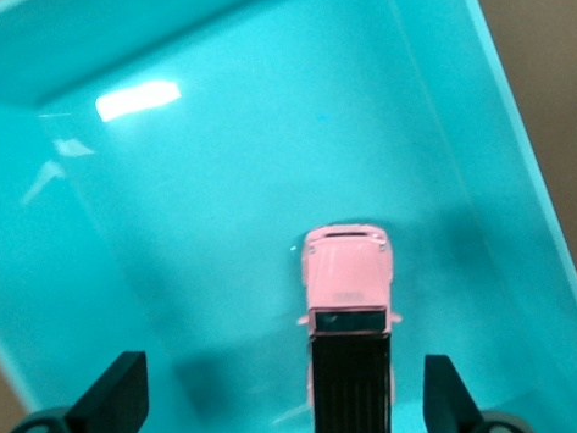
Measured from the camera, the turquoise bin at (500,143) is 7.4 inches away.
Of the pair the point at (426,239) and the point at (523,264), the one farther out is the point at (426,239).
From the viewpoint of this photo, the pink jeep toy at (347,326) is 10.2 inches away.
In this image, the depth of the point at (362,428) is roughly 10.3 inches.
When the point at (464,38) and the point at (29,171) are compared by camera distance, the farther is the point at (29,171).
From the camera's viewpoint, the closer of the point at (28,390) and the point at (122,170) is the point at (28,390).
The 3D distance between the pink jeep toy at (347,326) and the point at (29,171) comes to 7.6 inches.
